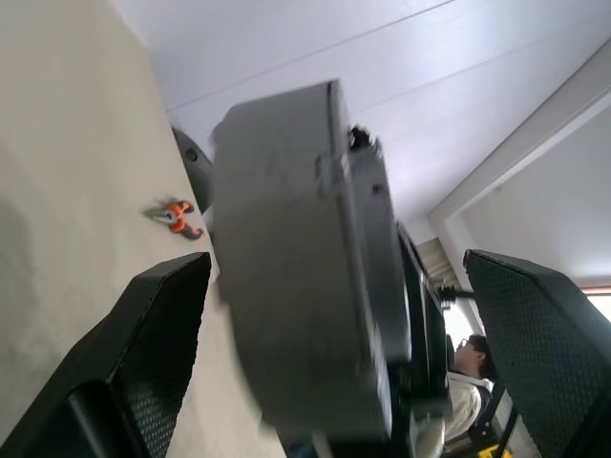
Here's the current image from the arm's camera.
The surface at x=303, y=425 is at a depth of 0.08 m.
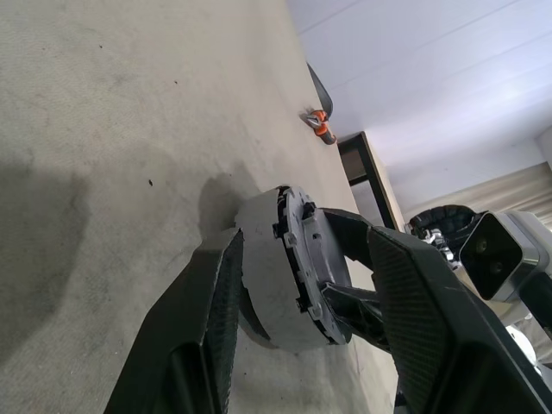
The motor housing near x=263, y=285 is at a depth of 0.15 m.
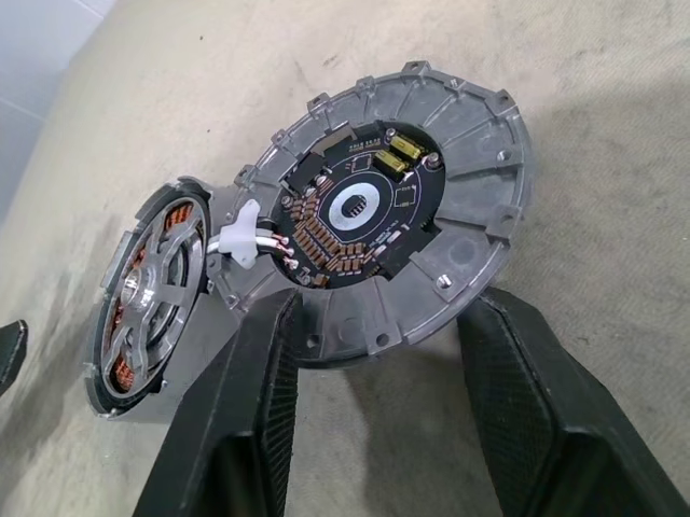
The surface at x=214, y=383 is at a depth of 0.07 m.
